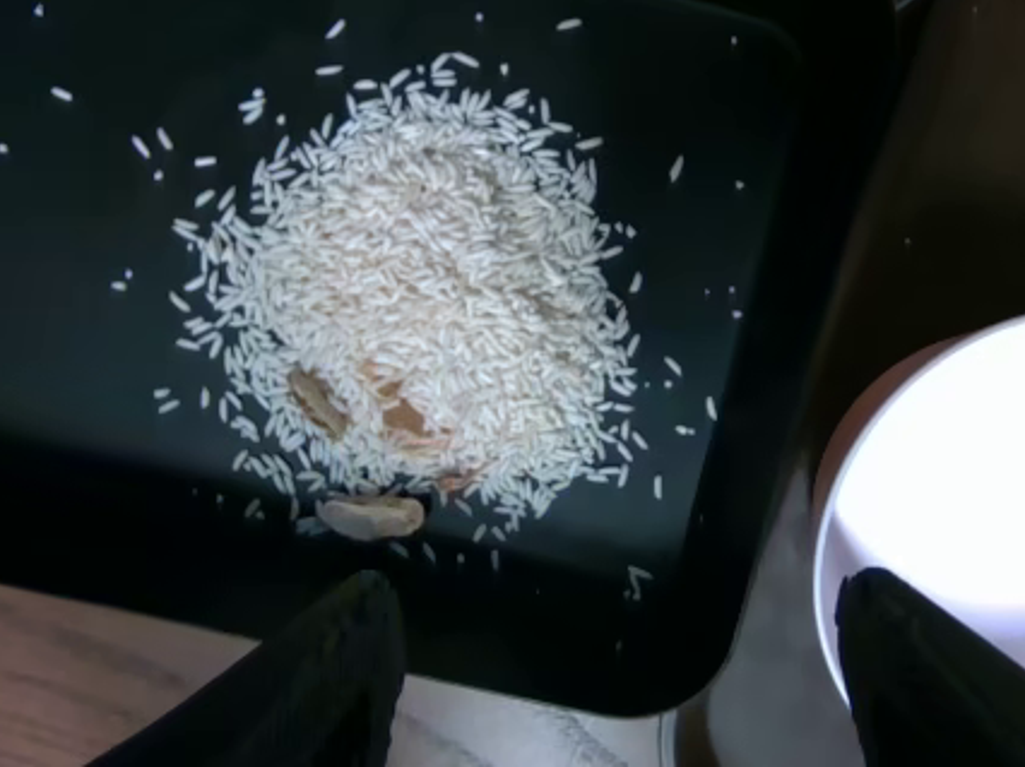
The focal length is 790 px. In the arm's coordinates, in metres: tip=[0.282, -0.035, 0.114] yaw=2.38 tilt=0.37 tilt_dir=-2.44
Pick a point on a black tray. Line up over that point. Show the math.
Black tray: pixel (22, 479)
Where the gripper would land: (591, 419)
Gap right in the picture: about -0.157 m
Gap up in the picture: about -0.018 m
Picture right, in the arm's axes = (cos(yaw), sin(yaw)) = (cos(2.38), sin(2.38)) = (-0.724, 0.690)
Picture up, in the arm's axes = (-sin(yaw), cos(yaw)) = (-0.690, -0.724)
Move = gap right * picture right + gap up * picture up = -0.157 * (-0.724, 0.690) + (-0.018) * (-0.690, -0.724) = (0.126, -0.095) m
Goal = tip + move = (0.282, -0.035) + (0.126, -0.095) = (0.408, -0.130) m
Length of the move = sqrt(0.126^2 + (-0.095)^2) = 0.158 m
Lined up before the move (within 0.02 m)? 0.158 >= 0.02, so no
